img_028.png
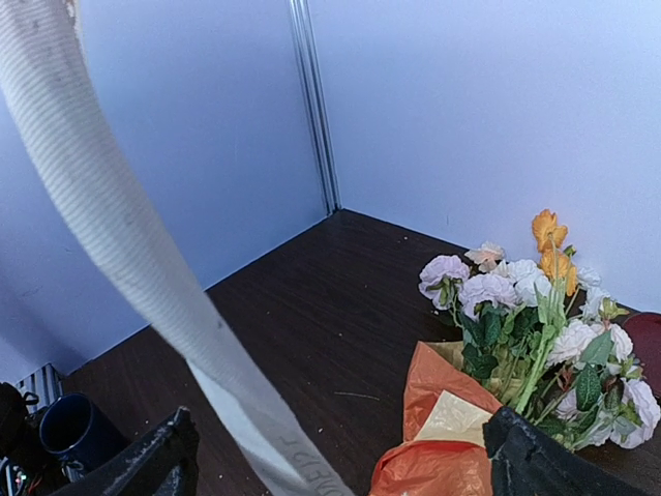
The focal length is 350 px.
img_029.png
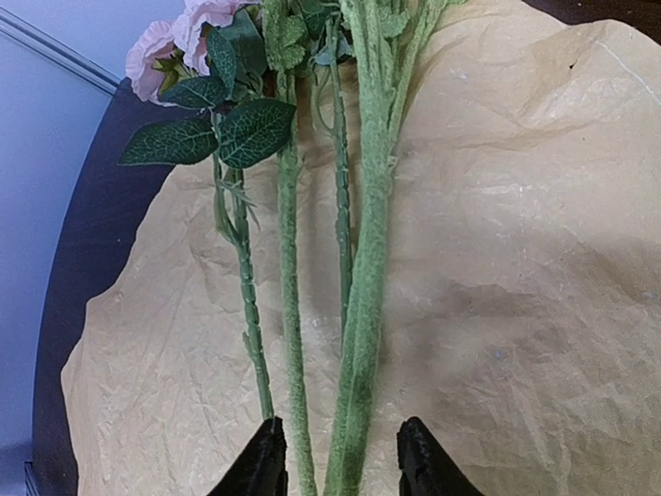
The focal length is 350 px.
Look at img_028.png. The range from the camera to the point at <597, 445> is 25.4 cm.
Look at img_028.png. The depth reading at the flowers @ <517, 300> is 41.8 cm.
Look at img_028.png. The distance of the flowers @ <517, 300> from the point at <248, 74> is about 60.9 cm.
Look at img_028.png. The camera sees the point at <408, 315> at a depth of 49.5 cm.
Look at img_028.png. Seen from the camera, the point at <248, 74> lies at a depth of 61.3 cm.
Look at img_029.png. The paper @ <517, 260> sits 10.9 cm from the camera.
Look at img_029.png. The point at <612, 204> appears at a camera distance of 9.2 cm.
